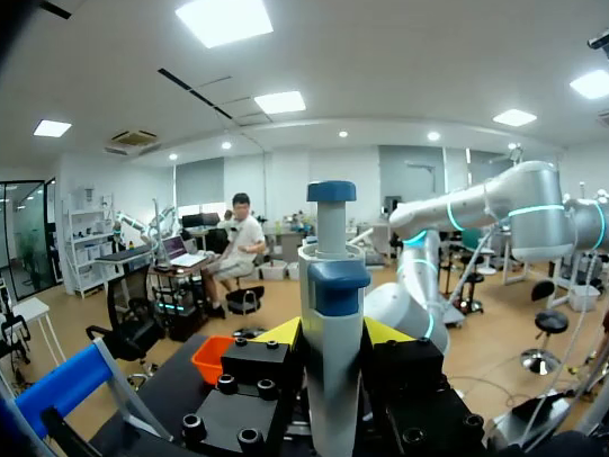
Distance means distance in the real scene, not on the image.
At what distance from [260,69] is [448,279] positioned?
11.103 feet

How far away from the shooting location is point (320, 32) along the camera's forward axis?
1.463m

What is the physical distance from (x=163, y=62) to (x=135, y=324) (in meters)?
2.141

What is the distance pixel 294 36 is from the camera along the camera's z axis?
1.520 m

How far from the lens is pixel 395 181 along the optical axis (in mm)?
5151

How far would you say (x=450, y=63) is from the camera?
5.387ft

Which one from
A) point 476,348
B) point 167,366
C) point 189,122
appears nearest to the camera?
point 167,366

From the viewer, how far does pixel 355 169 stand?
17.092 ft

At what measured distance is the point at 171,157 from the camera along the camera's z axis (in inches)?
184.84

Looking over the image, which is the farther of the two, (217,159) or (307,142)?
(217,159)

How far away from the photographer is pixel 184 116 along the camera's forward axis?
2.893 metres

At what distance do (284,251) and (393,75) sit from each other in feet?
10.240

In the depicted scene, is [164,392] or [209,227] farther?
[209,227]

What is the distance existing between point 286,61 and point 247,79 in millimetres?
535

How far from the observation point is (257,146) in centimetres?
494.0

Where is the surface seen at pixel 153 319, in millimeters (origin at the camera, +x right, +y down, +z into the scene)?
(-1052, 607, 1319)

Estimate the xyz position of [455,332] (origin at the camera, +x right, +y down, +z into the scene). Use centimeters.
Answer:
(140.5, 100.3, 178.4)

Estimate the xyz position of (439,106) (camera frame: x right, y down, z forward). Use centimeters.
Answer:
(194.9, -184.0, 279.6)

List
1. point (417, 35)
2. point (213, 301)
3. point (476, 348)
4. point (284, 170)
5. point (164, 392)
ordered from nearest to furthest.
point (164, 392) → point (417, 35) → point (476, 348) → point (213, 301) → point (284, 170)

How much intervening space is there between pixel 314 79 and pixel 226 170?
3.826 metres

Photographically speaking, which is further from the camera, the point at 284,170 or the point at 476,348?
the point at 284,170

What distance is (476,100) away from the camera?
91.14 inches

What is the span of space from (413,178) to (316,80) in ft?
12.122
